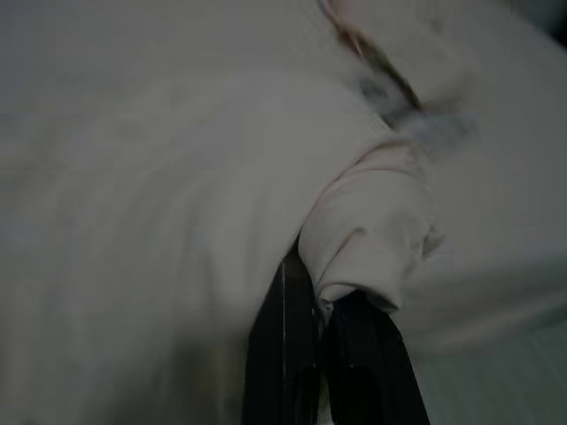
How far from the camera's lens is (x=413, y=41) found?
0.60m

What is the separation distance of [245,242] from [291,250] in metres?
0.01

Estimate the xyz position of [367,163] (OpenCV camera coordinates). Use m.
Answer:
(0.028, -0.015, 0.116)

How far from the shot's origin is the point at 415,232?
0.294ft

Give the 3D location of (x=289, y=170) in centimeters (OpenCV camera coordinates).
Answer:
(0.2, -1.3, 12.1)

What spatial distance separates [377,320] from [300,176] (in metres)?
0.06

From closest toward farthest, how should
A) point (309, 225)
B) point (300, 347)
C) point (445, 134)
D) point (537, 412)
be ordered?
point (300, 347), point (309, 225), point (445, 134), point (537, 412)

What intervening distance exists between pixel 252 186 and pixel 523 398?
0.99 m

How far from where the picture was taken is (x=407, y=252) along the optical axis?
0.08m

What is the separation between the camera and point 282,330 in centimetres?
6.9

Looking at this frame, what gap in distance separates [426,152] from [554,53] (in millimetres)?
594

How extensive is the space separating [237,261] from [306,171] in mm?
40

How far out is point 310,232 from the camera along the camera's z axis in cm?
8.9

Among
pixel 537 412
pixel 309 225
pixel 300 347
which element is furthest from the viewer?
pixel 537 412

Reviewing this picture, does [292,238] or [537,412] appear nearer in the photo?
[292,238]

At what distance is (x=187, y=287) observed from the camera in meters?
0.10

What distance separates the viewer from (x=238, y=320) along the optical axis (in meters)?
0.09

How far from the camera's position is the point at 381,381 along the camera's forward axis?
6.4 cm

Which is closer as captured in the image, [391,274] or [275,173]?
[391,274]

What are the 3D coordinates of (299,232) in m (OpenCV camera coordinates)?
(0.005, 0.006, 0.096)

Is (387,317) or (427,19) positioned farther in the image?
(427,19)

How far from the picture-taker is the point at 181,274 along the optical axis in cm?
10.6

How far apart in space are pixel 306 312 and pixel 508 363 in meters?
0.99
